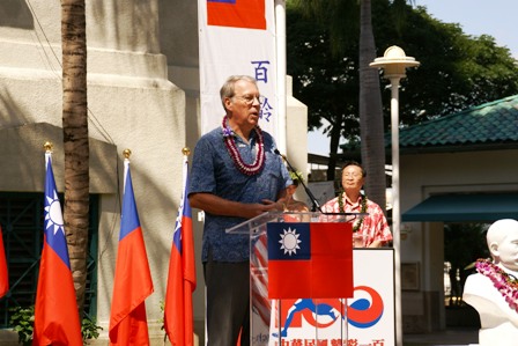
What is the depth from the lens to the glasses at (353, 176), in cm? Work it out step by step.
Edges: (342, 175), (364, 175)
True span across the view: about 16.3 cm
Span in the image = 364 - 342 = 22 px
Focal length: about 1610 px
Distance from the camera = focal length * true span / span in the image = 1610 * 16.3 / 22 = 1192.9 cm
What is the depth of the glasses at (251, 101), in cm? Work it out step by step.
Edges: (233, 98), (263, 101)
True span across the view: about 15.1 cm
Span in the image = sqrt((263 - 233)^2 + (101 - 98)^2) = 30 px
Distance from the camera = focal length * true span / span in the image = 1610 * 15.1 / 30 = 810.4 cm
